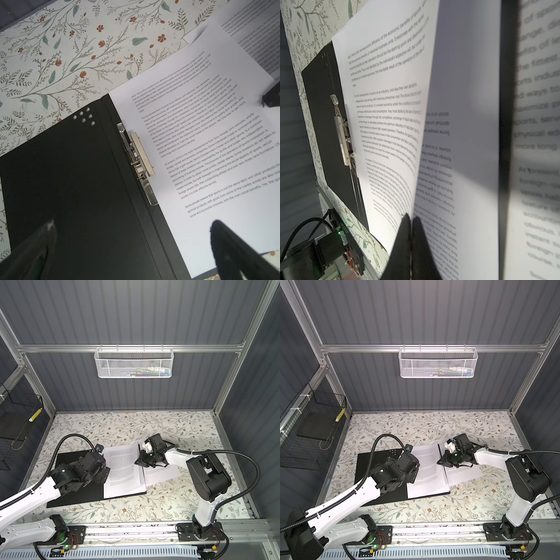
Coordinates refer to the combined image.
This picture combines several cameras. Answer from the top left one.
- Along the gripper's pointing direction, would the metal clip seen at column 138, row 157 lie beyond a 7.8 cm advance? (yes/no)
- yes
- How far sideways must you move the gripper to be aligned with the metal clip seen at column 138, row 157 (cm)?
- right 1.2 cm
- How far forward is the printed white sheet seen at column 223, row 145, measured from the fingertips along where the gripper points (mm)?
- about 145 mm
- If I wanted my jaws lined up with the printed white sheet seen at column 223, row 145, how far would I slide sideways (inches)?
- right 5.5 in
